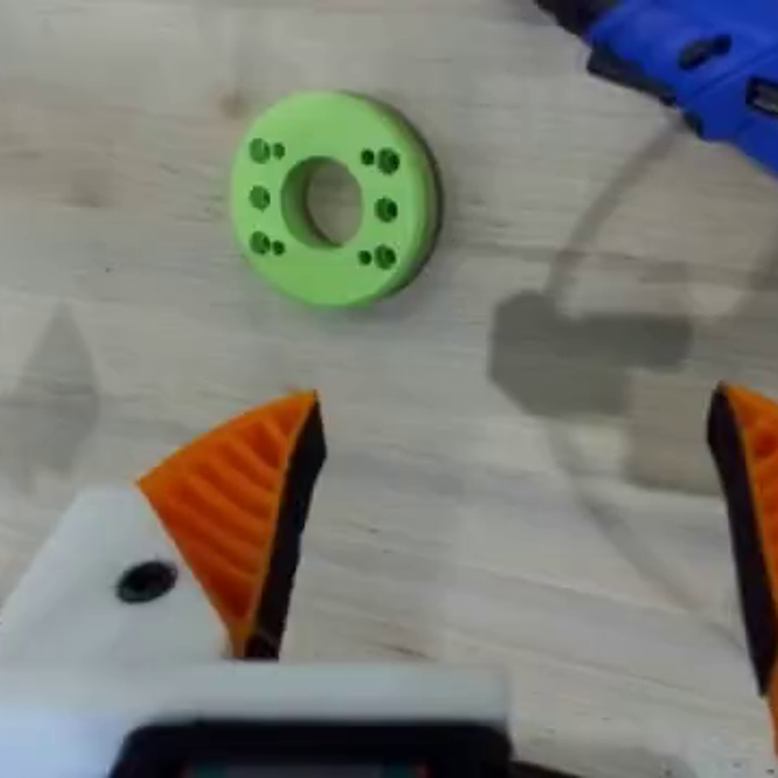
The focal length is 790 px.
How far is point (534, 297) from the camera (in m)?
0.337
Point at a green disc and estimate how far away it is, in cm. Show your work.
Location: (320, 128)
Endpoints: (334, 94), (334, 305)
Span in pixels = 305 - 94 = 211 px
Actual span ~ 8.7 cm
Distance from the camera = focal length * actual span / span in pixels = 790 * 8.7 / 211 = 32.6 cm
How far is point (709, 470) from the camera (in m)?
0.335
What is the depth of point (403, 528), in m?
0.382
